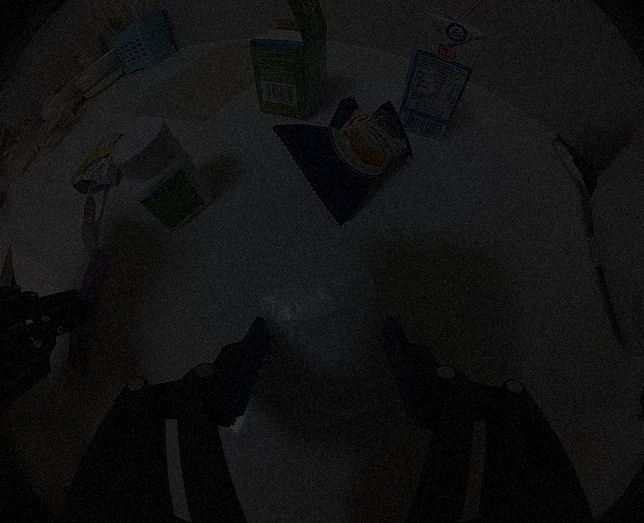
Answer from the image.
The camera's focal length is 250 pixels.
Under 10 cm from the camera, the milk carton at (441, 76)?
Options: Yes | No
No

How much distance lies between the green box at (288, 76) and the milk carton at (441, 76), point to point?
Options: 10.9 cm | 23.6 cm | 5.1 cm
10.9 cm

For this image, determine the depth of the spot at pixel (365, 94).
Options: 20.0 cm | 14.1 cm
20.0 cm

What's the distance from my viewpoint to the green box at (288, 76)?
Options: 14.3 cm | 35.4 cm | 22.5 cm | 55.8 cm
14.3 cm

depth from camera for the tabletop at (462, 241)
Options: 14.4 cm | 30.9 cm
14.4 cm

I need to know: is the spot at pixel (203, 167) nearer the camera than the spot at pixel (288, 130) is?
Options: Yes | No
No

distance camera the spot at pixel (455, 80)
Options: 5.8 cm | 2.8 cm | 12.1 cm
12.1 cm

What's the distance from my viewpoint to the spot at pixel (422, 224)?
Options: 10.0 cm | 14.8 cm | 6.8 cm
14.8 cm

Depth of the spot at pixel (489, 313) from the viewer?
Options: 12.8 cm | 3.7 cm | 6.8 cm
12.8 cm

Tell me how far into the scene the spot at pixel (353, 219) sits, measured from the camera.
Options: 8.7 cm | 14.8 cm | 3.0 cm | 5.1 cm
14.8 cm

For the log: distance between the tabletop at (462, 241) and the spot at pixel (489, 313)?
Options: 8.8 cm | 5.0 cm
5.0 cm

